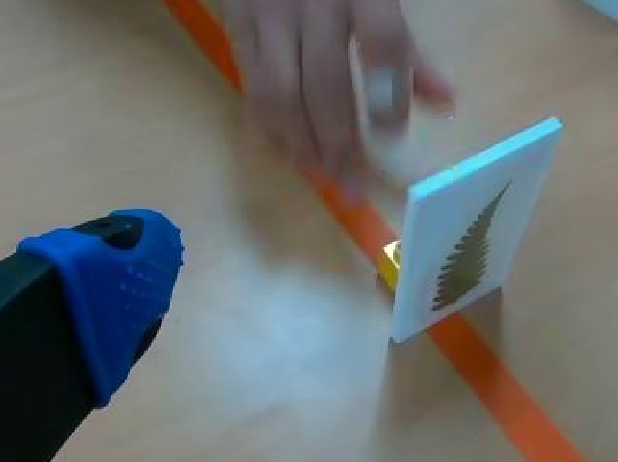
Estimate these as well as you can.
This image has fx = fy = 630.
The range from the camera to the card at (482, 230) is 0.23 m.
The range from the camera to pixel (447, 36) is 0.38 m.
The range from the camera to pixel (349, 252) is 0.30 m.
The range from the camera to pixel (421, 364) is 0.27 m.
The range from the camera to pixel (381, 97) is 0.27 m.
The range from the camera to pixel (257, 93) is 0.27 m.
